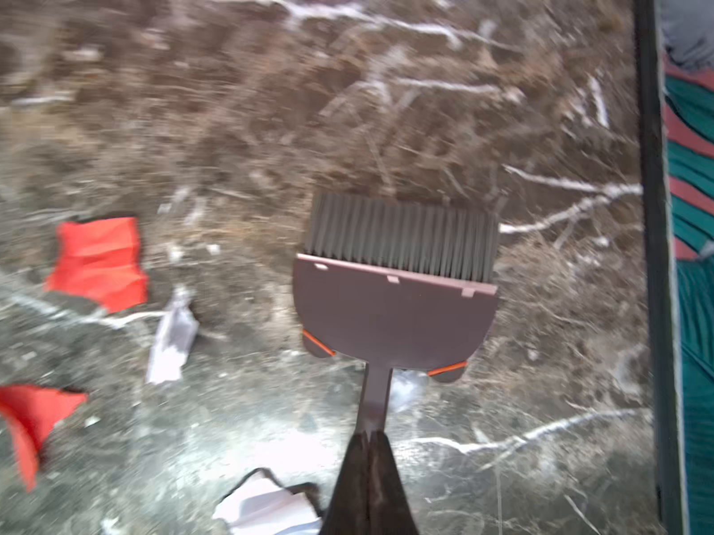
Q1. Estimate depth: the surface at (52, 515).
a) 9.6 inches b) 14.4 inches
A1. a) 9.6 inches

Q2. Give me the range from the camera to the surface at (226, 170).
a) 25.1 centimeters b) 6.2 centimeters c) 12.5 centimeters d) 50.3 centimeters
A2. a) 25.1 centimeters

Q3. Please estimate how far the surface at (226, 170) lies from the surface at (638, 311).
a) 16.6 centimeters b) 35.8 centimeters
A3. b) 35.8 centimeters

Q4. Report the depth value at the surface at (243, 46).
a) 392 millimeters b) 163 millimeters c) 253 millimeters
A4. c) 253 millimeters

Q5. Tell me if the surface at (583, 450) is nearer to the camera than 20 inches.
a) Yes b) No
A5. a) Yes

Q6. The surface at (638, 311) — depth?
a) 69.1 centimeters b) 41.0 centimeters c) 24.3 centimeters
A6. c) 24.3 centimeters

